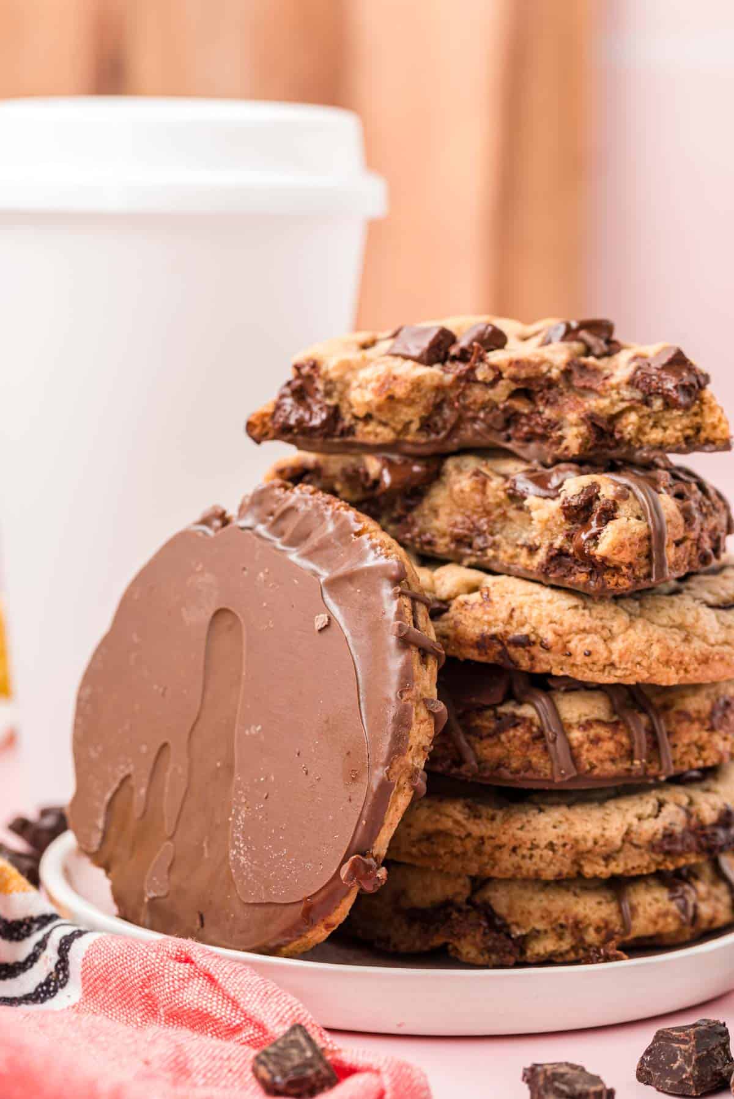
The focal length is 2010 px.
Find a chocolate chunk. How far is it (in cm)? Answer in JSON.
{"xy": [585, 335], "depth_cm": 38.4}
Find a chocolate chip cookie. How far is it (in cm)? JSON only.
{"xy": [257, 722], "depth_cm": 36.2}
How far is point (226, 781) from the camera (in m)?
0.367
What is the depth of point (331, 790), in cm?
34.6
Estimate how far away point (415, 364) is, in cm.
37.7
